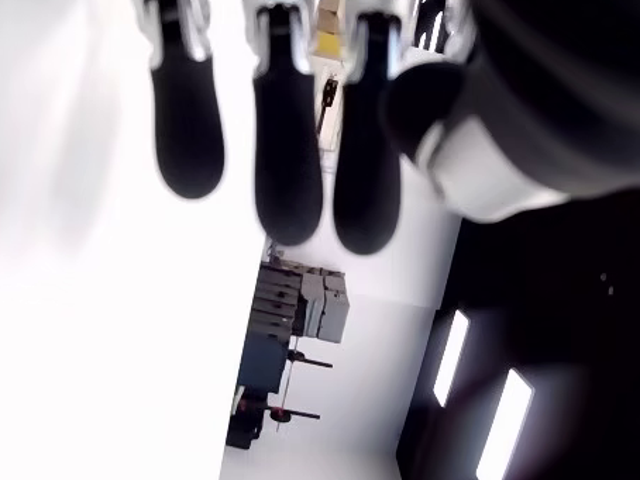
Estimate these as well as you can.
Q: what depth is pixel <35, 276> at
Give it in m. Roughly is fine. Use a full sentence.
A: Pixel <35, 276> lies at roughly 0.13 meters from the camera.
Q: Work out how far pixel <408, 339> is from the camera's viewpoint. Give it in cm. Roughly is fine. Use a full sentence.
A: Measured from the camera, pixel <408, 339> is 431 centimeters away.
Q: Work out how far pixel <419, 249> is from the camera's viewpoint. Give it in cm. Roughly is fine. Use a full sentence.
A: Pixel <419, 249> appears at a camera distance of 425 centimeters.
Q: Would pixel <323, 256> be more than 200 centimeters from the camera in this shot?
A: Yes
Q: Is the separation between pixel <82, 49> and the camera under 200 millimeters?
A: Yes
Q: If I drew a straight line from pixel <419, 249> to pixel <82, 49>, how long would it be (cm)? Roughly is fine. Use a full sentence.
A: Going straight from pixel <419, 249> to pixel <82, 49> covers 420 centimeters.
